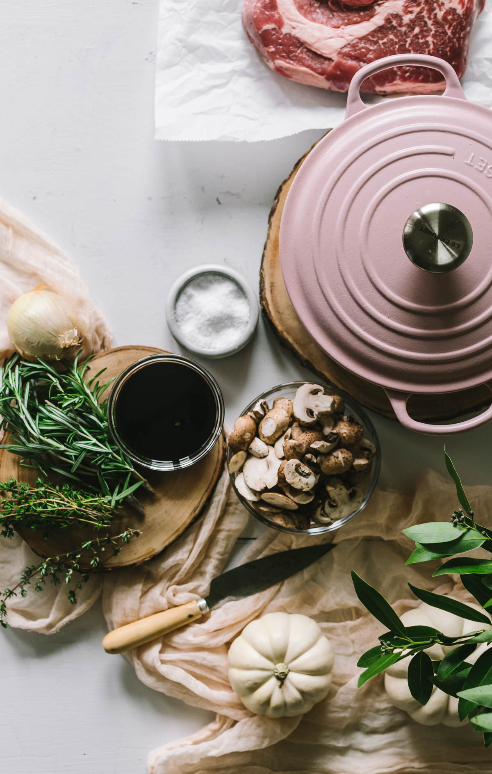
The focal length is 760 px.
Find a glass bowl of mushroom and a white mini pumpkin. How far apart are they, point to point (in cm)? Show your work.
Glass bowl of mushroom: pixel (303, 457), depth ≈ 64.7 cm
White mini pumpkin: pixel (281, 665), depth ≈ 66.4 cm
Difference in the image plane ≈ 18.4 cm
Depth difference = 66.4 - 64.7 = 1.7 cm
Distance = √(difference in the image plane² + depth difference²) = √(18.4² + 1.7²) = 18.5 cm
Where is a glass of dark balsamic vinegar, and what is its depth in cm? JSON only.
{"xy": [165, 412], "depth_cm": 69.2}
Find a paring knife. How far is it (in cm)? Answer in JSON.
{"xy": [217, 594], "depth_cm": 71.8}
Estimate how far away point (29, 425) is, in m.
0.665
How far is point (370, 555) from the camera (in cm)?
73.1
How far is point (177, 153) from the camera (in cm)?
74.4
